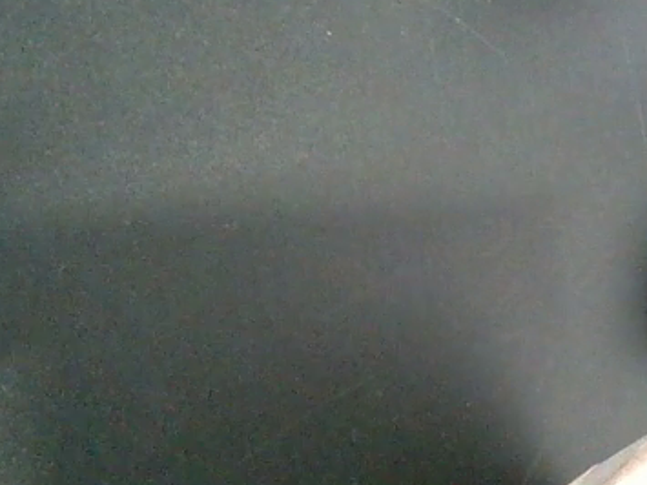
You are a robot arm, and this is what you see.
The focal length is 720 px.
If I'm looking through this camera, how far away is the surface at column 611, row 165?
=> around 0.263 m
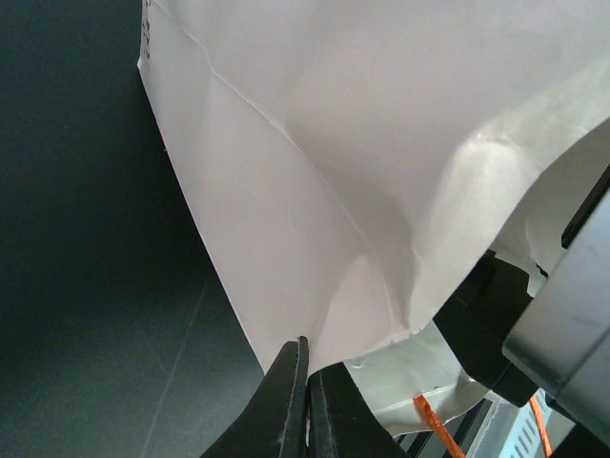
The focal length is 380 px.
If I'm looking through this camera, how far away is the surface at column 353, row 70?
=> around 0.087 m
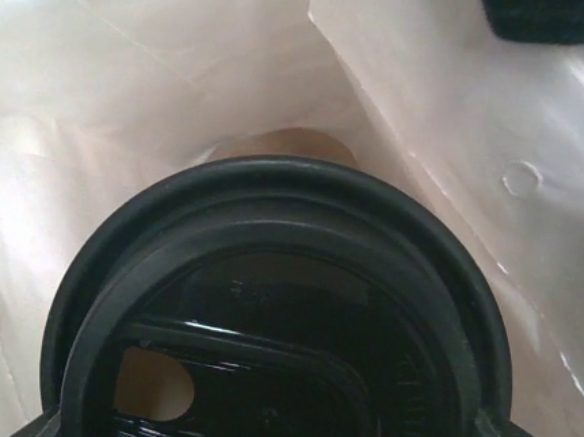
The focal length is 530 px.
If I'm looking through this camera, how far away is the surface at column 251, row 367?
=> around 0.086 m
